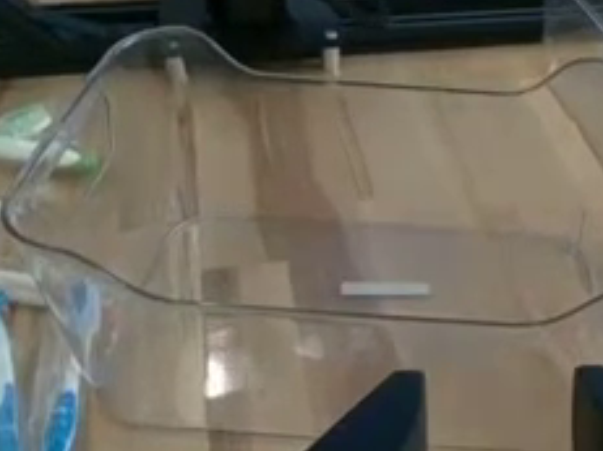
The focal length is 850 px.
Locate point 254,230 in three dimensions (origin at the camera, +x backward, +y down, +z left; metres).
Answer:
(-0.463, 0.003, 0.023)

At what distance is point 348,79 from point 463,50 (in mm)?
95

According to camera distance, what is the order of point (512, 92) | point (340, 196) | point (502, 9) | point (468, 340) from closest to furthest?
point (468, 340), point (340, 196), point (512, 92), point (502, 9)

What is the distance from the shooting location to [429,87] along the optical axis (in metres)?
0.577

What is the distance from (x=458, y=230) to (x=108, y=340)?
0.670 feet

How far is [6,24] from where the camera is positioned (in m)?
0.586

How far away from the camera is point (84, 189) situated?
0.498 meters

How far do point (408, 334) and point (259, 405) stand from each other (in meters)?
0.082

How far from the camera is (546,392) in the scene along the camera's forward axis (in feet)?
1.038

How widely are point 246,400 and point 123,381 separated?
1.92 inches

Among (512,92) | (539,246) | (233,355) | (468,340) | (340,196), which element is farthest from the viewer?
(512,92)

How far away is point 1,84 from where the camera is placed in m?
0.594

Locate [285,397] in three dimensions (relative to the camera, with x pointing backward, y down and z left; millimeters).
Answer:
(-343, 69, 5)

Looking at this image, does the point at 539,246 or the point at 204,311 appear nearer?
the point at 204,311

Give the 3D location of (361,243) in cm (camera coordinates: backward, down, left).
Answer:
(-45.1, 1.0, -3.3)

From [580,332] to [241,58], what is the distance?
0.377m

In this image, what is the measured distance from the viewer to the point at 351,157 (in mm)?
513

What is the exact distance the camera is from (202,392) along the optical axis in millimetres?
350

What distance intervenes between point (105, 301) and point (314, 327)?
0.074 metres

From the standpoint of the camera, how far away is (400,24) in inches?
24.28

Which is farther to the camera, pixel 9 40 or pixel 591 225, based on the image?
pixel 9 40

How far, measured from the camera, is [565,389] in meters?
0.311

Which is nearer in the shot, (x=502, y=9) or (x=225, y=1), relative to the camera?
(x=225, y=1)
